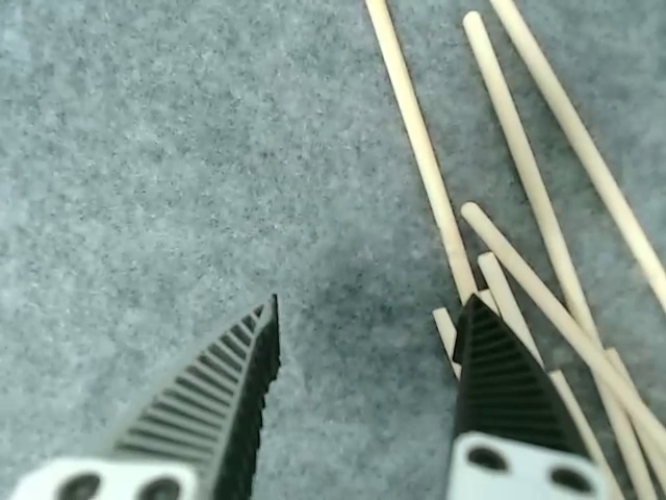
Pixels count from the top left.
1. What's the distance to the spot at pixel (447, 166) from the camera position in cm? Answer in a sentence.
The depth of the spot at pixel (447, 166) is 15.8 cm.
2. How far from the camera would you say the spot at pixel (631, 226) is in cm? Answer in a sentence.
The photo places the spot at pixel (631, 226) at a depth of 15.8 cm.
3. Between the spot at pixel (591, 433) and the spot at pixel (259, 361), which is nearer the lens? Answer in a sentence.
Weighing the spot at pixel (259, 361) against the spot at pixel (591, 433) for camera distance, the nearer is the spot at pixel (259, 361).
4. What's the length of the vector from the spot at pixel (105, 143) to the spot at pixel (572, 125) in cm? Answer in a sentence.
In the real scene, the spot at pixel (105, 143) and the spot at pixel (572, 125) are separated by 15.4 cm, point to point.
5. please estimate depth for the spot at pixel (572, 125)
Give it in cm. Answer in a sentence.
The spot at pixel (572, 125) appears at a camera distance of 15.6 cm.
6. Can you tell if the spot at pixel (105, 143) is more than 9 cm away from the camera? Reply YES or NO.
YES
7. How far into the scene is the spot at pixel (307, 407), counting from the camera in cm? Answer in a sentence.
In this image, the depth of the spot at pixel (307, 407) is roughly 15.4 cm.
